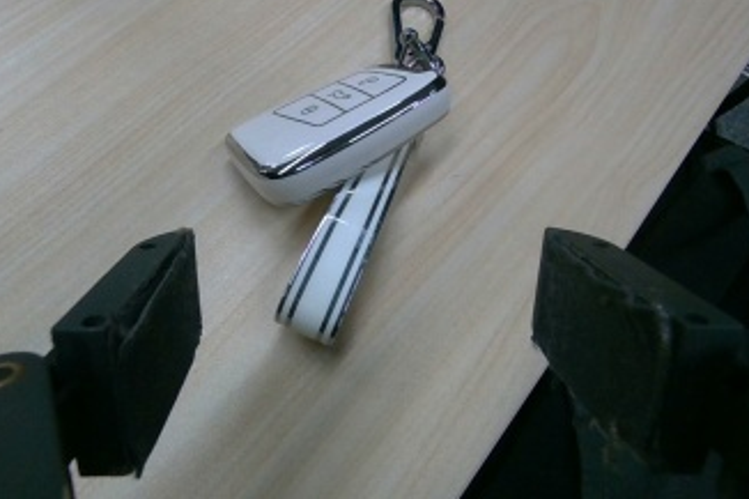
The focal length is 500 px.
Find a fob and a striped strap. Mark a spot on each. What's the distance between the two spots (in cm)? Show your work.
Fob: pixel (313, 141), depth ~ 14.1 cm
Striped strap: pixel (313, 306), depth ~ 13.5 cm
Difference across the image ~ 4.6 cm
Depth difference = 14.1 - 13.5 = 0.6 cm
Straight-line distance = sqrt(difference across the image**2 + depth difference**2) = sqrt(4.6**2 + 0.6**2) = 4.6 cm
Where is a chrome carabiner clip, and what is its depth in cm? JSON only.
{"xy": [419, 56], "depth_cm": 17.8}
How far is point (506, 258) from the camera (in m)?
0.159
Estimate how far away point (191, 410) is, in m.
0.135
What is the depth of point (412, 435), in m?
0.136
